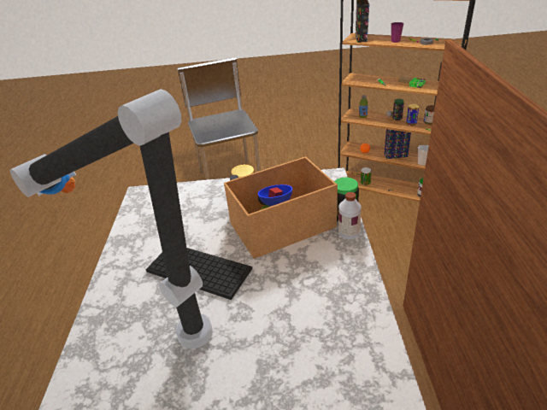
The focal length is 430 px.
(1) Based on this photo, what's the distance between the bowl at (x=277, y=198) and the spot at pixel (x=92, y=282)?
Solution: Approximately 2.0 feet.
(2) I'd like to know the distance between the bottle at (x=349, y=217) and the keyboard at (x=211, y=272).
Solution: About 1.5 feet, straight-line.
(3) Can you tell how far the bottle at (x=349, y=217) is from the camera?
Solution: I'd say 4.3 feet.
(4) The keyboard at (x=211, y=272): how much farther than the spot at pixel (x=131, y=348)?
Solution: Around 0.6 feet, I think.
(5) depth check: the spot at pixel (x=236, y=172) vs the spot at pixel (x=92, y=282), which is farther
Solution: The more distant is the spot at pixel (x=236, y=172).
(6) closer one? the spot at pixel (x=26, y=304) / the bowl at (x=277, y=198)
Solution: The bowl at (x=277, y=198), I think.
